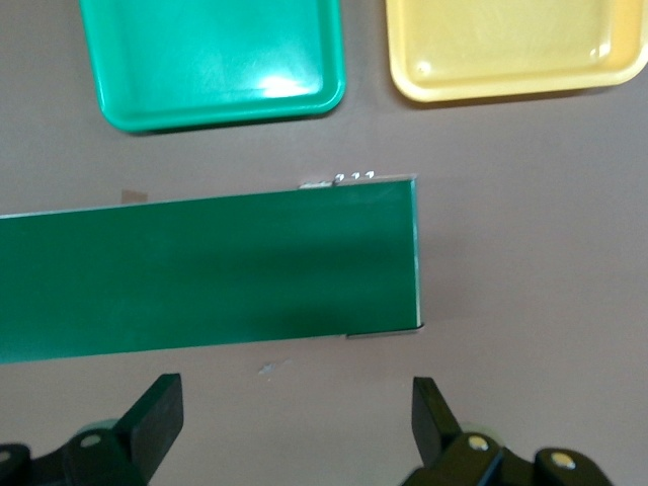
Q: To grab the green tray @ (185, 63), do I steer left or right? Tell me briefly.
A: Pretty sure it's left.
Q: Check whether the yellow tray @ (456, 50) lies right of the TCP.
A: Yep
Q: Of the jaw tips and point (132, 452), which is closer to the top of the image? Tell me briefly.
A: The jaw tips are nearer the top of the image than point (132, 452).
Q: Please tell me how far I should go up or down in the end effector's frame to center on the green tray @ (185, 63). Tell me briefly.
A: The gripper should go 22.2 cm up.
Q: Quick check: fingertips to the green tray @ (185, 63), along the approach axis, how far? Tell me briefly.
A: Roughly 27.9 cm.
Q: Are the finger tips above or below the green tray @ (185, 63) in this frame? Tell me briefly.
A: In the frame, the finger tips are below the green tray @ (185, 63).
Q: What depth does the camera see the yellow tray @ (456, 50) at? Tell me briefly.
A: I'd estimate 41.3 cm.
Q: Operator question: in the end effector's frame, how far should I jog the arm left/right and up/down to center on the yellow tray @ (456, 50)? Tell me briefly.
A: Shift 15.1 cm right and 23.6 cm up.
